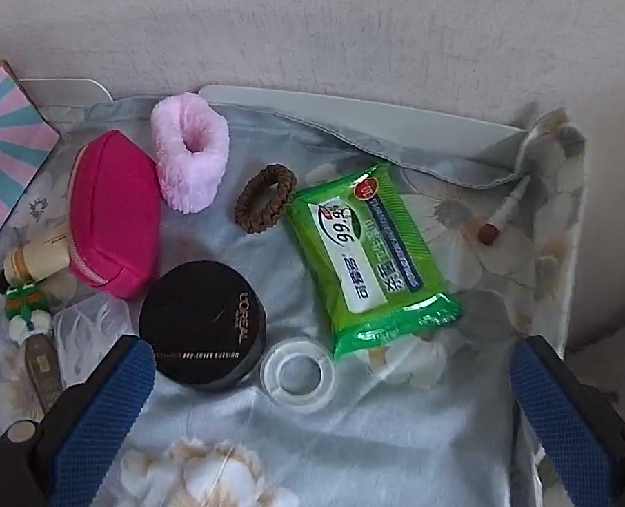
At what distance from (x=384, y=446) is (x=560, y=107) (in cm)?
21.0

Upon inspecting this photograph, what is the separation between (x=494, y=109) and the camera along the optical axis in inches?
8.93

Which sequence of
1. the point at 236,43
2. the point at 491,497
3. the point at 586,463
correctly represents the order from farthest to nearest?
the point at 236,43, the point at 491,497, the point at 586,463

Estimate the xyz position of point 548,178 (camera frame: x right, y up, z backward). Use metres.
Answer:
(0.138, 0.042, -0.218)

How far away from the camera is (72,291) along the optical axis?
256 millimetres

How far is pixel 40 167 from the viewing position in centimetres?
31.1

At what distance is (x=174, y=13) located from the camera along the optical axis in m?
0.230

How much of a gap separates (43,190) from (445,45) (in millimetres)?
320

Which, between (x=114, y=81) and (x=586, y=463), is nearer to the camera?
(x=586, y=463)

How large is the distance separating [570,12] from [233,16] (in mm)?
190

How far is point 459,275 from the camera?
219 millimetres

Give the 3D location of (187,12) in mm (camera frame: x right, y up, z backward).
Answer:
(-82, 150, -228)

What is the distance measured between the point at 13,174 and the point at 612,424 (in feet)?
1.313

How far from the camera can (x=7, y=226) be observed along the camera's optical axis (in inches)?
11.47

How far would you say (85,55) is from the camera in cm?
28.0

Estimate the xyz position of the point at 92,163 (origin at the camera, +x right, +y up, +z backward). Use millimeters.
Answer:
(-132, 51, -223)

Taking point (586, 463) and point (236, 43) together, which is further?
point (236, 43)

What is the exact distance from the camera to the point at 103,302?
241 mm

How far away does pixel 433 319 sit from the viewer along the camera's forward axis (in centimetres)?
21.8

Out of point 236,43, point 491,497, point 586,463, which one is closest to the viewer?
point 586,463

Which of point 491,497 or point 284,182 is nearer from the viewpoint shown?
point 491,497

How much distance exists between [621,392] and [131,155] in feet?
1.607

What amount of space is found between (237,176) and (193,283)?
0.278 feet
